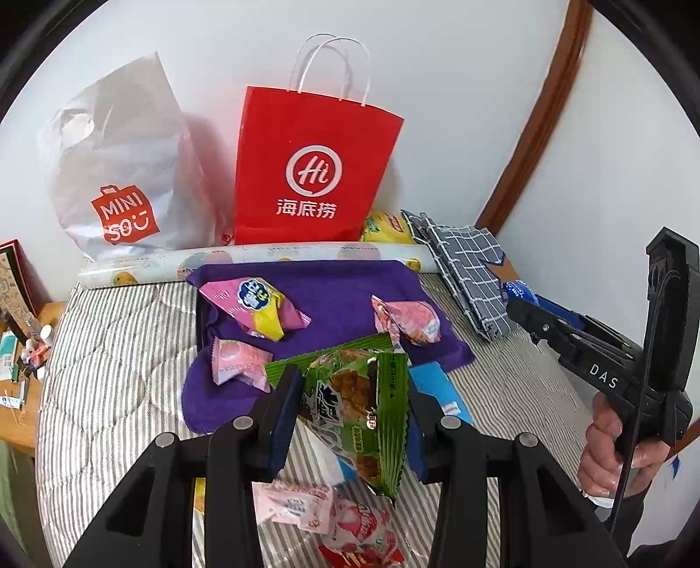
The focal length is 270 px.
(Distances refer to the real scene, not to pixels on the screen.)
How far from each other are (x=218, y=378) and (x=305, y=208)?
11.31 inches

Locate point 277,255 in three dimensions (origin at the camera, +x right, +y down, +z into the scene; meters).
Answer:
(-0.100, -0.070, 0.380)

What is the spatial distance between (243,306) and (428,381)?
0.21 meters

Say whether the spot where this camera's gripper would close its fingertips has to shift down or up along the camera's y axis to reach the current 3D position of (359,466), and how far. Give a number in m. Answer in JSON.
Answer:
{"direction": "down", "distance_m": 0.029}

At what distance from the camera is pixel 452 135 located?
1.580ft

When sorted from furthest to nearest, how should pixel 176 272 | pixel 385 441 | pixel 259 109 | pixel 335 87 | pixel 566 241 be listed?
pixel 566 241
pixel 335 87
pixel 176 272
pixel 259 109
pixel 385 441

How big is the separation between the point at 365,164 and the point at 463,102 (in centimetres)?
31.4

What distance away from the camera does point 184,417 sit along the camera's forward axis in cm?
20.6

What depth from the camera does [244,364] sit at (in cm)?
25.1

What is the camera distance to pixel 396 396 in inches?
3.16

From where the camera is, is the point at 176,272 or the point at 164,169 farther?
the point at 176,272

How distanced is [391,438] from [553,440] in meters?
0.44

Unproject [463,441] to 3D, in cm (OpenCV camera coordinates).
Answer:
(3.3, 3.9, 6.3)

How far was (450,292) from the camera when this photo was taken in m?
0.52

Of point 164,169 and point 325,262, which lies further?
point 325,262

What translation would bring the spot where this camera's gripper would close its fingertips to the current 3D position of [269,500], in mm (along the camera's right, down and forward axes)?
(-65, 134, 48)

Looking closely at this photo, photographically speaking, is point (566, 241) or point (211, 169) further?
point (566, 241)

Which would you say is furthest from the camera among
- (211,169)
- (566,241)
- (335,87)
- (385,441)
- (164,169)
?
(566,241)

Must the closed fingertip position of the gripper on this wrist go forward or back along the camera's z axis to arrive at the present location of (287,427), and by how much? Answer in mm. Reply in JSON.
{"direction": "back", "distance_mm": 47}

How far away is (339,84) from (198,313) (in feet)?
1.37

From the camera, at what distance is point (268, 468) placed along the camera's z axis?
61 millimetres

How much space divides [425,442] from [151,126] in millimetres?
370

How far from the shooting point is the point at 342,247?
43.2 cm

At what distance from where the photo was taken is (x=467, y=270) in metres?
0.52

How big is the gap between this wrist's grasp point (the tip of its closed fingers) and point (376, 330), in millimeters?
248

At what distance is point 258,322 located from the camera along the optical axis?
28.0 cm

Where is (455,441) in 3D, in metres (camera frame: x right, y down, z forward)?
(0.031, 0.039, 0.064)
